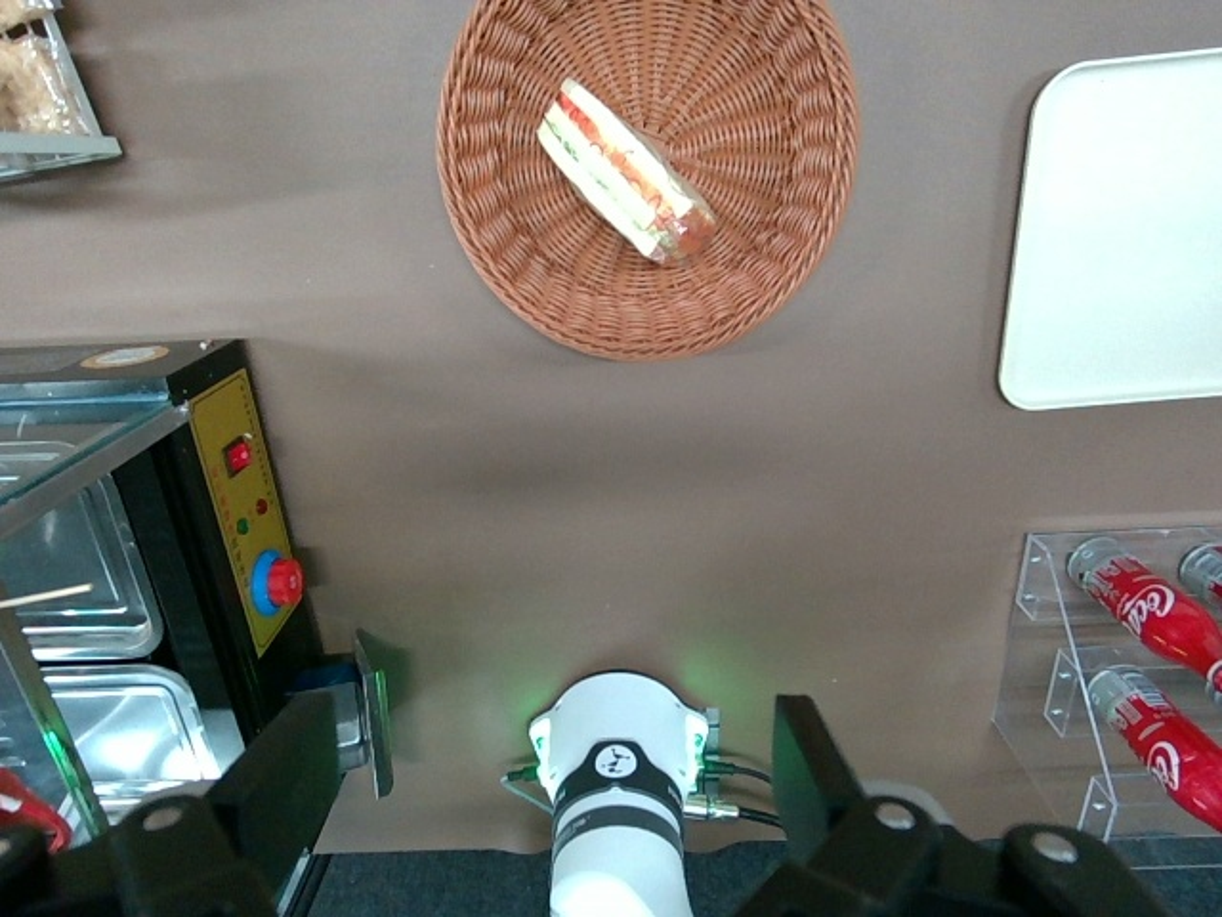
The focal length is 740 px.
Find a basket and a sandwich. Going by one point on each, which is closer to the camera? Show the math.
Basket: at (764, 230), depth ~ 56.8 cm
Sandwich: at (621, 170), depth ~ 47.8 cm
Depths: 47.8 < 56.8
Closer: sandwich
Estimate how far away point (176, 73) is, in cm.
54.7
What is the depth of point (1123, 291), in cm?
59.8
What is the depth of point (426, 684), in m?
0.777
